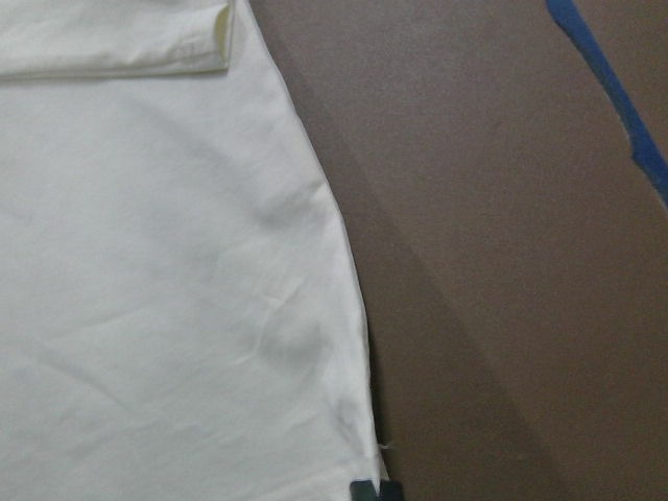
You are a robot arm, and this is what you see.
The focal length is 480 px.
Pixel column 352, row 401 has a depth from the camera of 7.4 inches.
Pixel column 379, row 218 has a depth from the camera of 7.8 inches.
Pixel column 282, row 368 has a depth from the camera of 7.8 inches.
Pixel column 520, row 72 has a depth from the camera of 7.7 inches.
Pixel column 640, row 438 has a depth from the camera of 6.6 inches.
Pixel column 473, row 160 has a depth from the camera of 7.7 inches.
